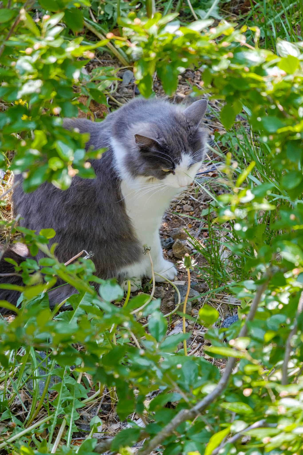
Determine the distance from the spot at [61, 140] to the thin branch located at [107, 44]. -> Roughly 22.5 in.
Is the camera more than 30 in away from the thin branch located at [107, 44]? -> Yes.
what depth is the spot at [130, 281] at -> 31.7 in, roughly.
